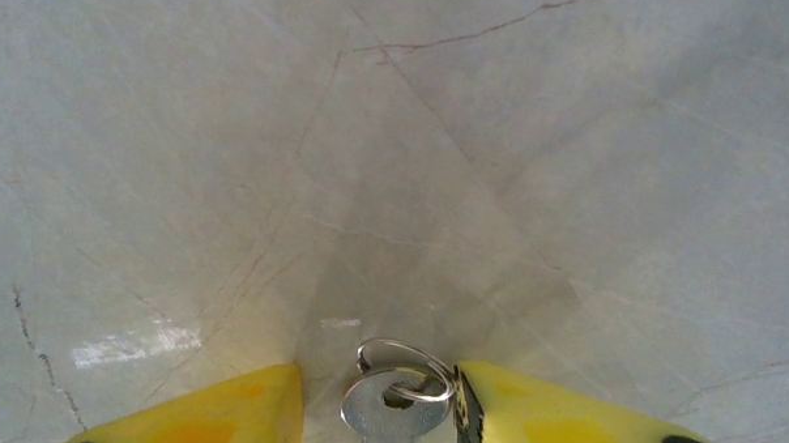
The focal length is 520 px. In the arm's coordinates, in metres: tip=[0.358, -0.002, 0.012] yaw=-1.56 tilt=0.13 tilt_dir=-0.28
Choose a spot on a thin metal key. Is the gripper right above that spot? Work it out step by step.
Thin metal key: pixel (389, 427)
Going straight down, the gripper lands at: (378, 387)
Offset right in the image: about 0.003 m
Offset up in the image: about -0.010 m
Image right, in the arm's axes = (cos(yaw), sin(yaw)) = (cos(-1.56), sin(-1.56)) = (0.011, -1.000)
Image up, in the arm's axes = (-sin(yaw), cos(yaw)) = (1.000, 0.011)
Move = offset right * image right + offset up * image up = 0.003 * (0.011, -1.000) + (-0.010) * (1.000, 0.011) = (-0.010, -0.003) m
Target = tip + move = (0.358, -0.002) + (-0.010, -0.003) = (0.348, -0.005) m
Distance to move = sqrt((-0.010)^2 + (-0.003)^2) = 0.010 m
Lined up (within 0.02 m)? 0.010 < 0.02, so yes
